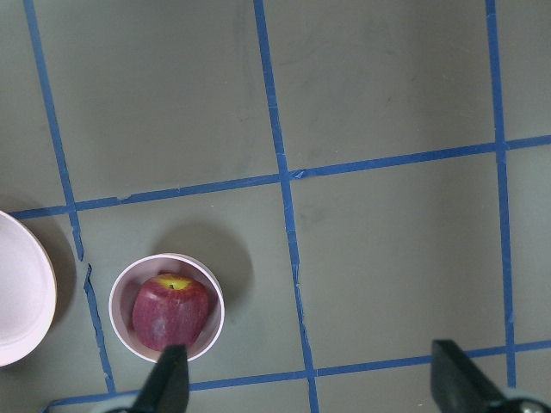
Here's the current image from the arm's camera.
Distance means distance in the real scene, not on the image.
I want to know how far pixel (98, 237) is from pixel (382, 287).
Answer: 331 mm
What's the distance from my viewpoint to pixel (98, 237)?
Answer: The depth is 458 mm.
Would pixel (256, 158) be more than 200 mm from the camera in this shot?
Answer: yes
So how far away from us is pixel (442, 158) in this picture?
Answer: That's 433 mm.
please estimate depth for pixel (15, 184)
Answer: That's 449 mm.
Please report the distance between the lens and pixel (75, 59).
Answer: It's about 426 mm away.
